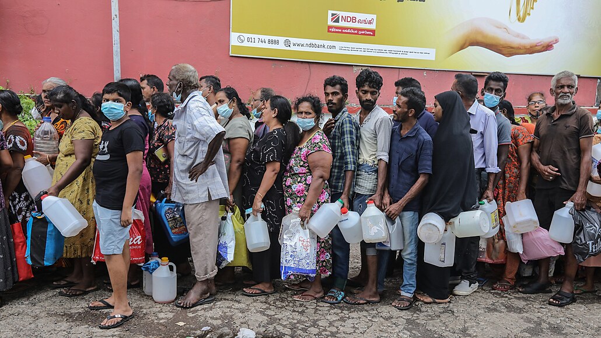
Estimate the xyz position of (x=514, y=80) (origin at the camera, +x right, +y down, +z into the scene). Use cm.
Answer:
(425, -175, 909)

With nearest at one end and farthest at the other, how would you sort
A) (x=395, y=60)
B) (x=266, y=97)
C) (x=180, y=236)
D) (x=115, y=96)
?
(x=115, y=96)
(x=180, y=236)
(x=266, y=97)
(x=395, y=60)

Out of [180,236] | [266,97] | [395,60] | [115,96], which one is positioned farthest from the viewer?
[395,60]

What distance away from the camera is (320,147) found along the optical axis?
12.8 feet

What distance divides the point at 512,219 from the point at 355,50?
14.8 ft

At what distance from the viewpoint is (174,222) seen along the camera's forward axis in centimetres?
415

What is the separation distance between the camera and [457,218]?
3949 millimetres

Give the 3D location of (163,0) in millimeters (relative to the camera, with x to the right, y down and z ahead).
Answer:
(-2113, -2604, 7082)

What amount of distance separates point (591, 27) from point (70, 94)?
9844mm

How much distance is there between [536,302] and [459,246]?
2.74ft

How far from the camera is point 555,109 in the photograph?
4.41m

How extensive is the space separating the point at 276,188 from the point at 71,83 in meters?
4.50

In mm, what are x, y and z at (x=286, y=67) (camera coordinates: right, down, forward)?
(-233, -1729, 7809)

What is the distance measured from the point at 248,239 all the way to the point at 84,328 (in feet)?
4.73

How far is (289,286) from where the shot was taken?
4.33 metres

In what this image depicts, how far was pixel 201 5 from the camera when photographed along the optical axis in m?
7.26

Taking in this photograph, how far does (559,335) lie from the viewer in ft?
11.7

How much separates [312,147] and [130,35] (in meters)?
4.49

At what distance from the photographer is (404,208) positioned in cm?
400

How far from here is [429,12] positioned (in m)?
8.31

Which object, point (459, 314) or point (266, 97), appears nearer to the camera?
point (459, 314)

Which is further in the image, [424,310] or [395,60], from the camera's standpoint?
[395,60]
